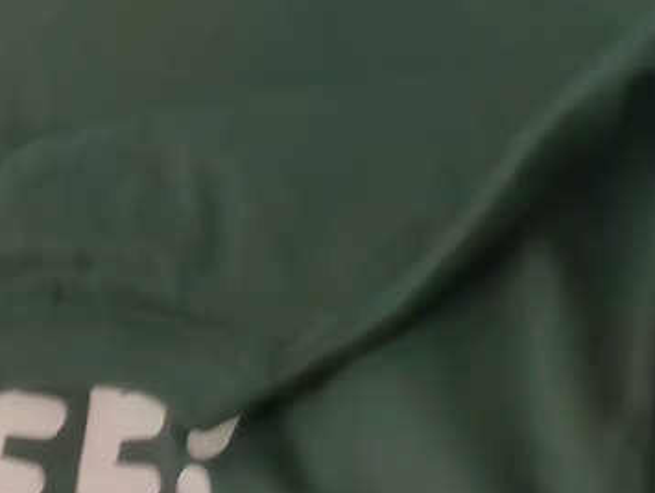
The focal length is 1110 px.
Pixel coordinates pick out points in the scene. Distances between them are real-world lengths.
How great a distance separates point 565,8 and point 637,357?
104 mm

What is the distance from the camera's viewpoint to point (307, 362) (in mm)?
294

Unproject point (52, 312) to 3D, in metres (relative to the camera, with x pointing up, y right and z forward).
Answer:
(-0.021, -0.084, 0.346)

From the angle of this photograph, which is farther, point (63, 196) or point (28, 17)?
point (28, 17)

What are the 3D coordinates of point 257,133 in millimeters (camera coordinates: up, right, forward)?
(34, -21, 338)

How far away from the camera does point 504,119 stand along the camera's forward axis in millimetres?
301

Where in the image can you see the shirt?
[316, 128]

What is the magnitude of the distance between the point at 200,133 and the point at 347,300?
0.266 feet

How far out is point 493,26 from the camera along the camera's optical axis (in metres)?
0.314

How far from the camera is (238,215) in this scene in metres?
0.326

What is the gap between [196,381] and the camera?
1.016ft

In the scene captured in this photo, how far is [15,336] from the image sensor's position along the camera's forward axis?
1.145 feet

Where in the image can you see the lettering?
[95, 468]

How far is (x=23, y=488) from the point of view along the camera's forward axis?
1.080ft

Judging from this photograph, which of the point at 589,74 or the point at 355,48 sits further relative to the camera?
the point at 355,48

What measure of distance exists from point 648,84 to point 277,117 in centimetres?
11.2

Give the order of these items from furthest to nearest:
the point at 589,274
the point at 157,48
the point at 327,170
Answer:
1. the point at 157,48
2. the point at 327,170
3. the point at 589,274

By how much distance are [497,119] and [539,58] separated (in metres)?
0.020

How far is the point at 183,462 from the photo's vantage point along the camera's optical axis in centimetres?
30.4
